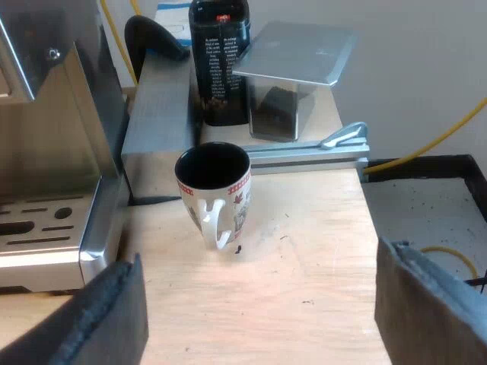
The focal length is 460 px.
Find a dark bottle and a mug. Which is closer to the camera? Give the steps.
Dark bottle: pixel (219, 60), depth ≈ 64.1 cm
Mug: pixel (214, 190), depth ≈ 47.1 cm
Comparison: 47.1 < 64.1
Closer: mug
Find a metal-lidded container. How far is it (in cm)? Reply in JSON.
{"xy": [293, 73], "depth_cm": 59.9}
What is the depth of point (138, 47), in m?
0.77
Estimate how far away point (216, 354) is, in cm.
44.4
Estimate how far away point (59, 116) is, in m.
0.52
